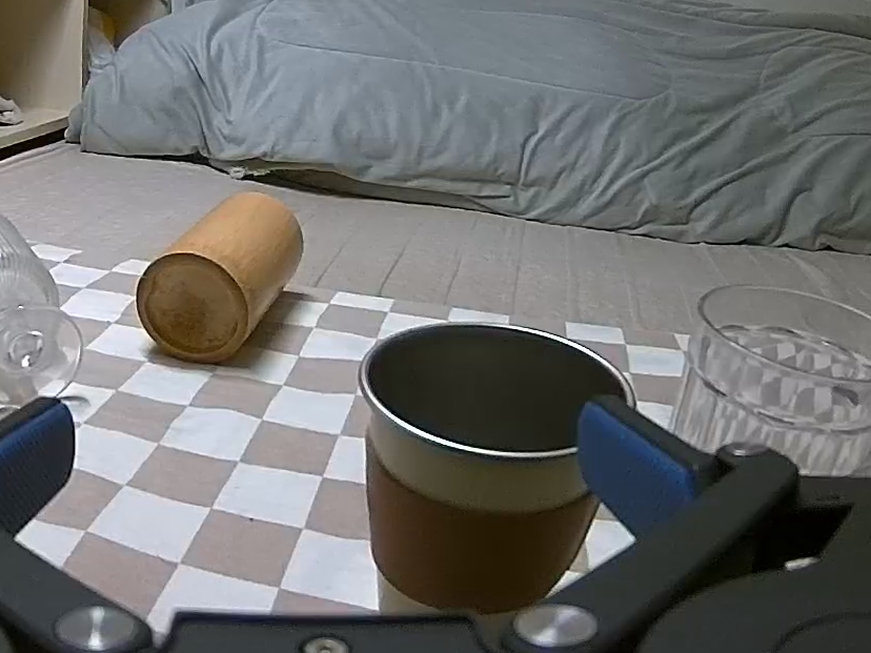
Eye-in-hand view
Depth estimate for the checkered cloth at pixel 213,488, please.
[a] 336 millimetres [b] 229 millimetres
a
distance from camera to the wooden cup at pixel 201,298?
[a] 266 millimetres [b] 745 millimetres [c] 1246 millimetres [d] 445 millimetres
d
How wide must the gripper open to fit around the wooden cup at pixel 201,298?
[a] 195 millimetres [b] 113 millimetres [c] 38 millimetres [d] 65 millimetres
d
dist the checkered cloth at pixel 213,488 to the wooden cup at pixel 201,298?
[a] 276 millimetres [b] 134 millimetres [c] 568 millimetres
b
